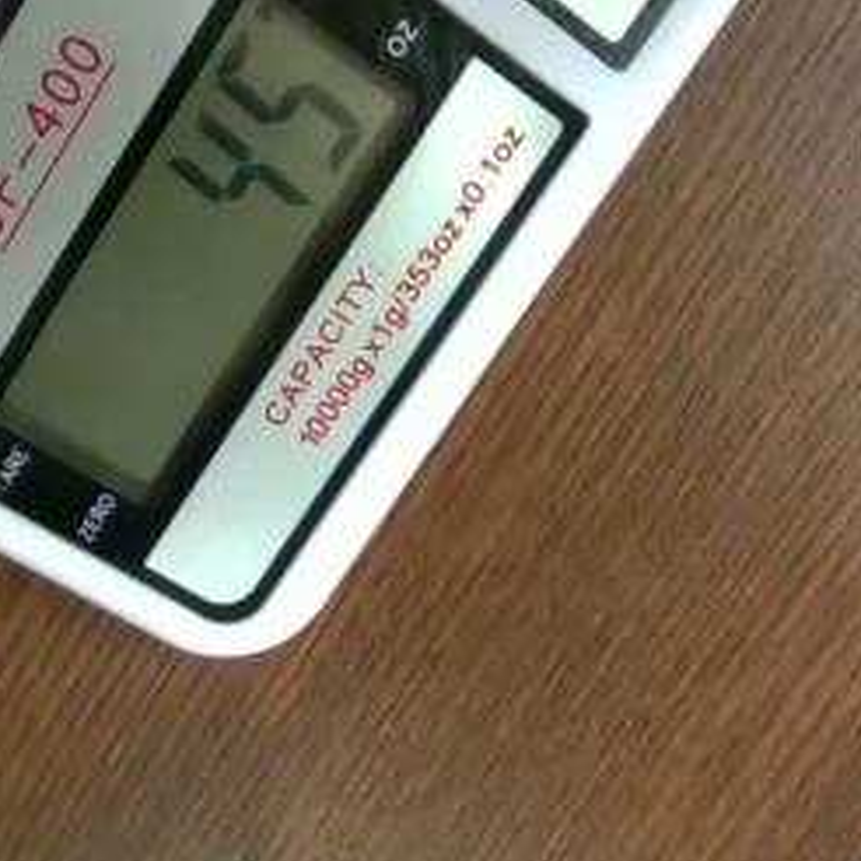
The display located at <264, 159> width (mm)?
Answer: 19 mm.
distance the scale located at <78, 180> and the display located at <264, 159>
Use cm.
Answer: 1.9 cm.
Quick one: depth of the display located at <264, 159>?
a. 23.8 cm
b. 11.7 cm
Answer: b. 11.7 cm
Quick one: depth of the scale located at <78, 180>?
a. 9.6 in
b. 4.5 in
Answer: b. 4.5 in
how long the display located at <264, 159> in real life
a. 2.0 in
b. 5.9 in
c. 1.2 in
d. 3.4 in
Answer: a. 2.0 in
